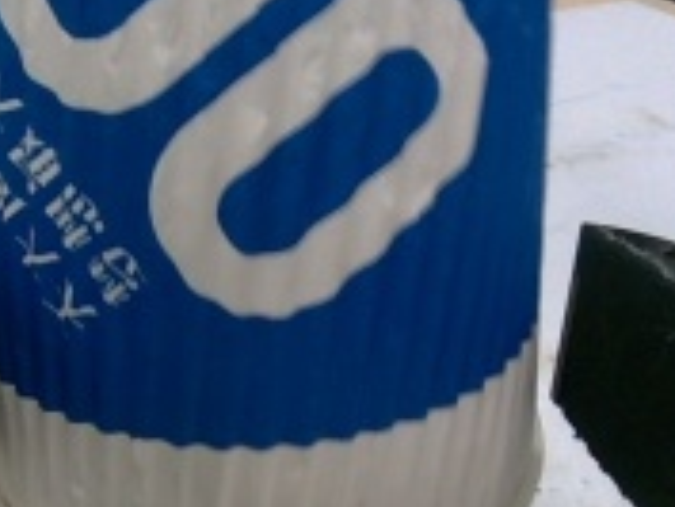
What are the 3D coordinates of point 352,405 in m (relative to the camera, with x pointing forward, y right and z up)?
(0.083, 0.001, -0.015)

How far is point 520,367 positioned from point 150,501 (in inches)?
1.71

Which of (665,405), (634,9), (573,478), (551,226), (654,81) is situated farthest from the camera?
(634,9)

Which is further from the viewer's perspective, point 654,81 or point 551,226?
point 654,81

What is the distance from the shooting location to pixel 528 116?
87 millimetres

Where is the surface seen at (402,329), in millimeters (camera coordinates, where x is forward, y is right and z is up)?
(83, 6, -8)

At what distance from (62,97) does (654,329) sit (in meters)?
0.070

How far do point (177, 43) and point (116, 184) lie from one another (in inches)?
0.55

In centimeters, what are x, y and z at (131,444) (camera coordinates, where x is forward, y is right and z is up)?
(8.3, -2.1, -2.0)

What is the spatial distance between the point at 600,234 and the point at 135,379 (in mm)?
62

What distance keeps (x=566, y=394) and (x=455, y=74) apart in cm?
5.8

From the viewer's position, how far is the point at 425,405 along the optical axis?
0.087m

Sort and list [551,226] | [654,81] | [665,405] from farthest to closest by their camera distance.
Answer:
[654,81], [551,226], [665,405]

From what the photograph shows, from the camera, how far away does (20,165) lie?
0.078 m

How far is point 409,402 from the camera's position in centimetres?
8.6

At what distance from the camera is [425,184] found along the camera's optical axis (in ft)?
0.263

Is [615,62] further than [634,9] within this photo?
No

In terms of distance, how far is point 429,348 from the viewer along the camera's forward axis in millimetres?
85

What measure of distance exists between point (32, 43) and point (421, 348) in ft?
0.156

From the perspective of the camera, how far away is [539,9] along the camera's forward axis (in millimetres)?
86

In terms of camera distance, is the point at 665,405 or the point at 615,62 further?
the point at 615,62

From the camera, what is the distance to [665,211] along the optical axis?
0.401 meters

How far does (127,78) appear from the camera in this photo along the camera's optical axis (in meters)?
0.074
